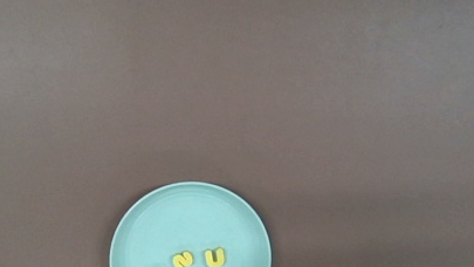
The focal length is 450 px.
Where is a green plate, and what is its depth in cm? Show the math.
Location: (192, 217)
Edges: (110, 258), (270, 258)
Apparent size = 270 − 110 = 160 px
Physical size ≈ 19.7 cm
Depth = focal length × physical size / apparent size = 450 × 19.7 / 160 = 55.4 cm
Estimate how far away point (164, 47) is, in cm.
53.2
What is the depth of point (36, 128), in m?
0.540
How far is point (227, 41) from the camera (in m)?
0.535
